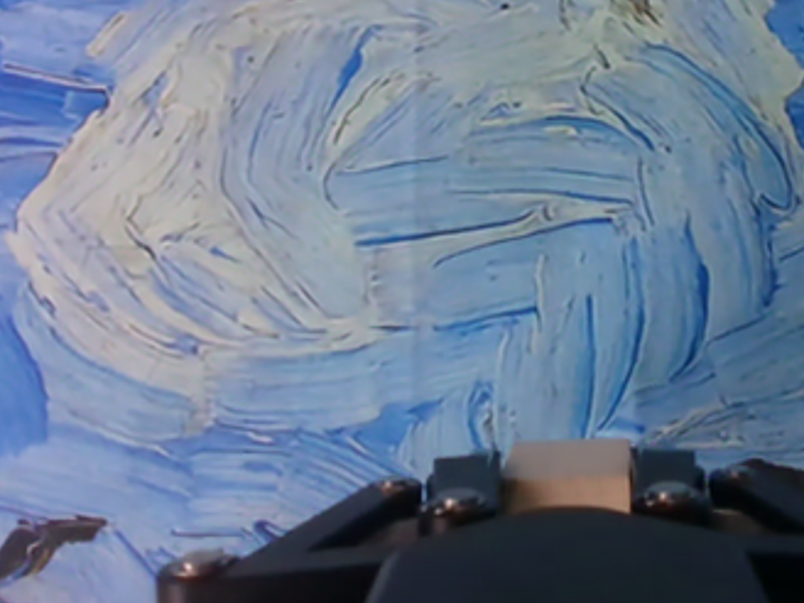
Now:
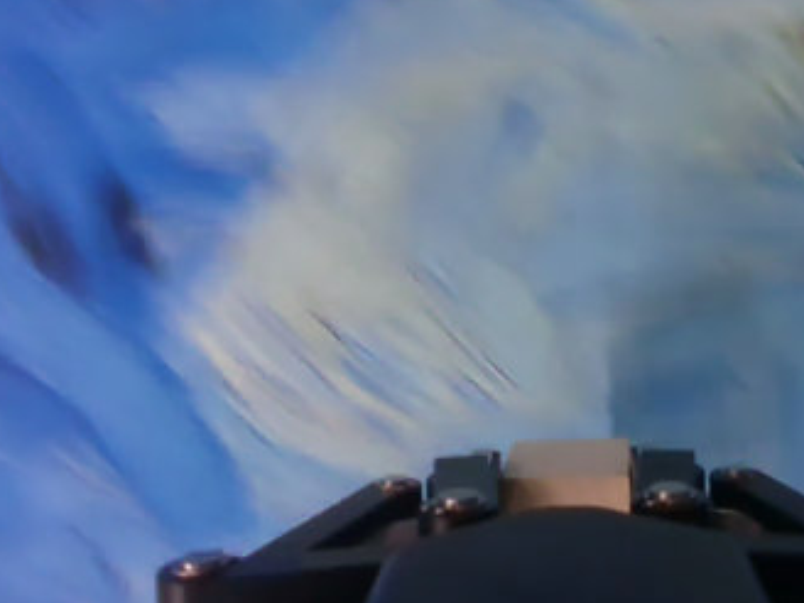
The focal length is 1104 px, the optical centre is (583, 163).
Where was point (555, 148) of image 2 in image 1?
[386, 93]
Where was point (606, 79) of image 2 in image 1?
[439, 29]
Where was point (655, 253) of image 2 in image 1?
[478, 201]
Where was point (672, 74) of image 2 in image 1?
[503, 28]
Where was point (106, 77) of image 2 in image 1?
out of view
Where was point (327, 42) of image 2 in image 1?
out of view
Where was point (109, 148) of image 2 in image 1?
out of view
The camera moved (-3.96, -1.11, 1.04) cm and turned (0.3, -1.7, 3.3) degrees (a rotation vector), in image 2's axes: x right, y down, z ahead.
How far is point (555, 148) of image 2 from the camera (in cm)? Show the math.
In image 1: (386, 93)
Lens distortion: small
Corrected for the turn = (386, 93) rotated by (-0.3, 1.7, -3.3) degrees = (416, 110)
Shift in x = 416 - 555 = -139 px
Pixels from centre = 416 - 583 = -167 px
Depth = (focal length × move right - pixels from centre × move ahead) / shift = (1104 × (-3.96) - (-167) × 1.04) / (-139) = (-4371.84 - (-173.68)) / (-139) = -4198.16 / (-139) = 30.2 cm
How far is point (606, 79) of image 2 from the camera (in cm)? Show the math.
In image 1: (439, 29)
Lens distortion: small
Corrected for the turn = (439, 29) rotated by (-0.3, 1.7, -3.3) degrees = (465, 43)
Shift in x = 465 - 606 = -141 px
Pixels from centre = 465 - 583 = -118 px
Depth = (focal length × move right - pixels from centre × move ahead) / shift = (1104 × (-3.96) - (-118) × 1.04) / (-141) = (-4371.84 - (-122.72)) / (-141) = -4249.12 / (-141) = 30.1 cm
